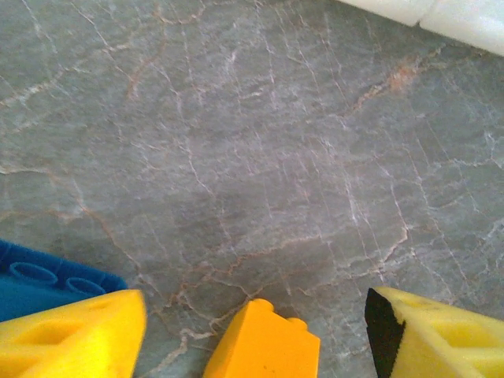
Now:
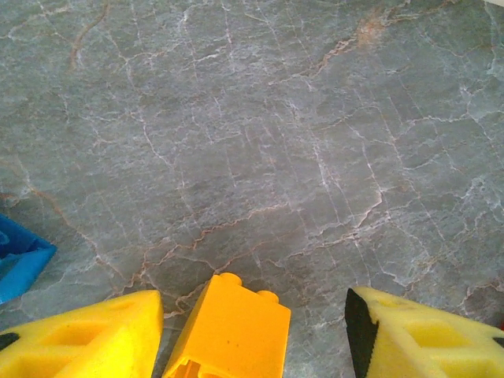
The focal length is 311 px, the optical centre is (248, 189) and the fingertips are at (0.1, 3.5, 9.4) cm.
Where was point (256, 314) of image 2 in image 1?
[289, 341]
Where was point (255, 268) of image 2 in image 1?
[286, 295]
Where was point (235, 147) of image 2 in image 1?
[273, 180]
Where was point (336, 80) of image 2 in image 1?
[369, 122]
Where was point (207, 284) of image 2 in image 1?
[242, 309]
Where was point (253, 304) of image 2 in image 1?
[285, 331]
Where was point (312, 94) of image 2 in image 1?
[346, 133]
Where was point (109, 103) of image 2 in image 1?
[159, 133]
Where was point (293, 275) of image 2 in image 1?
[320, 304]
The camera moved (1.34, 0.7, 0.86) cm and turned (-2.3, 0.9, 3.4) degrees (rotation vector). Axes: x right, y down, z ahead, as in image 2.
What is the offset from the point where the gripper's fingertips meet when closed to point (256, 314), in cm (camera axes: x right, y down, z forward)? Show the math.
Match in image 1: (289, 341)
Lens distortion: small
Without the rotation = (289, 341) rotated by (2.3, -0.9, -3.4) degrees = (292, 323)
Shift in x = 292 - 256 = 36 px
Pixels from centre = 292 - 248 = 44 px
Depth = (focal length * move right - pixels from centre * move ahead) / shift = (311 * 1.34 - 44 * 0.86) / 36 = (416.74 - 37.84) / 36 = 378.9 / 36 = 10.5 cm
Right of the camera = (x - centre x) * depth / focal length = (256 - 248) * 10.5 / 311 = 0.3 cm
Down from the camera = (y - centre y) * depth / focal length = (314 - 189) * 10.5 / 311 = 4.2 cm
From the fingertips = (right, down, depth) - fingertips = (0.3, 4.2, 10.5) - (0.1, 3.5, 9.4) = (0.2, 0.7, 1.1) cm
Between the fingers? maybe
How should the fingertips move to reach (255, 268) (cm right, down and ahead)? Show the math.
Match in image 1: (286, 295)
Lens distortion: small
Without the rotation = (286, 295) rotated by (2.3, -0.9, -3.4) degrees = (286, 279)
Shift in x = 286 - 255 = 31 px
Pixels from centre = 286 - 248 = 38 px
Depth = (focal length * move right - pixels from centre * move ahead) / shift = (311 * 1.34 - 38 * 0.86) / 31 = (416.74 - 32.68) / 31 = 384.06 / 31 = 12.4 cm
Right of the camera = (x - centre x) * depth / focal length = (255 - 248) * 12.4 / 311 = 0.3 cm
Down from the camera = (y - centre y) * depth / focal length = (268 - 189) * 12.4 / 311 = 3.1 cm
From the fingertips = (right, down, depth) - fingertips = (0.3, 3.1, 12.4) - (0.1, 3.5, 9.4) = (0.2, -0.4, 3.0) cm
Between the fingers? no
